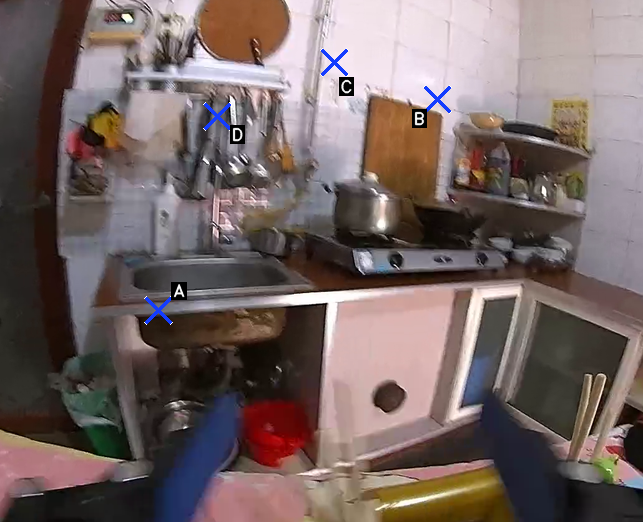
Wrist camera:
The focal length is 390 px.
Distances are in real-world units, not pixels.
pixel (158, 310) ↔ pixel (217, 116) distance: 0.8 meters.
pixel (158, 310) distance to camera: 0.8 meters.
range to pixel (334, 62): 1.5 meters.
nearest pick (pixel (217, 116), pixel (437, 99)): Pixel (217, 116).
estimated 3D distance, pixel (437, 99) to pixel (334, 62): 0.6 meters.
